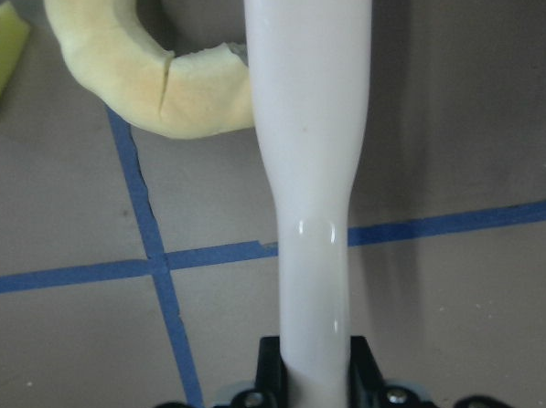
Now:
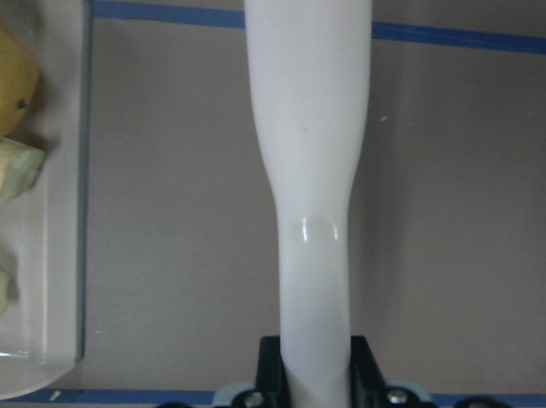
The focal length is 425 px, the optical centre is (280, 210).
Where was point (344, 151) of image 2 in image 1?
moved
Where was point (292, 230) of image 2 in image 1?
moved
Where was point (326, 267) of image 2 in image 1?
moved
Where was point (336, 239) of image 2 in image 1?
moved
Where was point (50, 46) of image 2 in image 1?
out of view
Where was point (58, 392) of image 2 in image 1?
out of view
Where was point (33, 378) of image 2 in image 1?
out of view
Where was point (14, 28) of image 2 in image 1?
out of view
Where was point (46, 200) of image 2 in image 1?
out of view
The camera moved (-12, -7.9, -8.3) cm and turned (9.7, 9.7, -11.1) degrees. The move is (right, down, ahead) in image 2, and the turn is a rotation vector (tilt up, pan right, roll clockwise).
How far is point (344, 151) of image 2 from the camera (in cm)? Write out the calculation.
Same point in image 1: it moved, so can't triangulate
Estimated depth ≈ 12.7 cm
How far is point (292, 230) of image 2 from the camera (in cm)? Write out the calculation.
Same point in image 1: it moved, so can't triangulate
Estimated depth ≈ 13.0 cm
